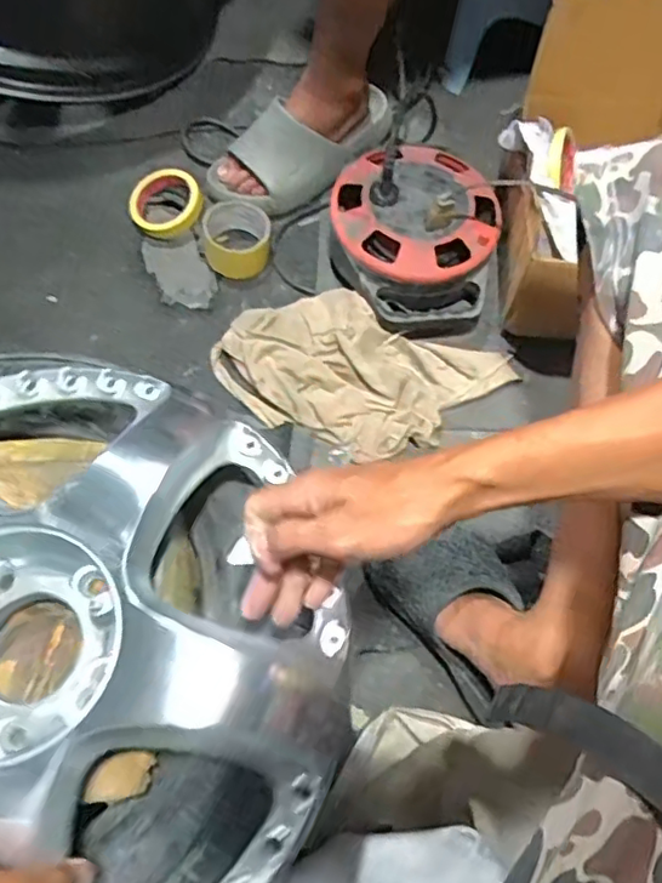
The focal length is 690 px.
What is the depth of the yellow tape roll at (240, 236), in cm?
87.2
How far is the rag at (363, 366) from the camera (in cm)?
80.2
